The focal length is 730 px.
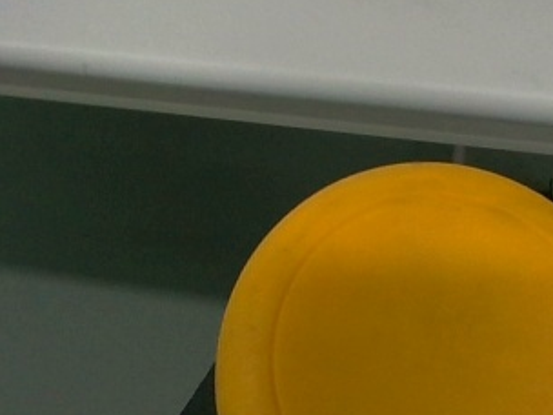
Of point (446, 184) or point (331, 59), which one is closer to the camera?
point (446, 184)

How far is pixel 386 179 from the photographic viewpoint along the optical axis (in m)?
0.07

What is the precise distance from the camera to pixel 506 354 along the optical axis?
6.6cm

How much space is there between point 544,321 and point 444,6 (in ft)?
1.28

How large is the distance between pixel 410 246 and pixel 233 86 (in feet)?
1.18

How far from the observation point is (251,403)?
66 mm

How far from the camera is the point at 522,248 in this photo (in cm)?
6.9

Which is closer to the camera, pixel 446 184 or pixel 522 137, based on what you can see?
pixel 446 184

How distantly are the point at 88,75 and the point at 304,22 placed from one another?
0.436 feet

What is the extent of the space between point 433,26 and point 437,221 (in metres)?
0.37

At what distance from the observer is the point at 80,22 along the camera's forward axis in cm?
44.7

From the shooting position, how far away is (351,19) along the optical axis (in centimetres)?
42.7

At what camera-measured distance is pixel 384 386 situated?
0.07m

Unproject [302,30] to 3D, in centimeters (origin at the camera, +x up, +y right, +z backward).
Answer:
(10.5, 1.6, -42.6)

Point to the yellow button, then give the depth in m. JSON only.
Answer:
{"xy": [441, 359], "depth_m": 0.066}

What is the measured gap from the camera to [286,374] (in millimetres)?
67

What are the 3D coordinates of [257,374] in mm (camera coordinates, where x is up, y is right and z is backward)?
(-15, -2, -67)
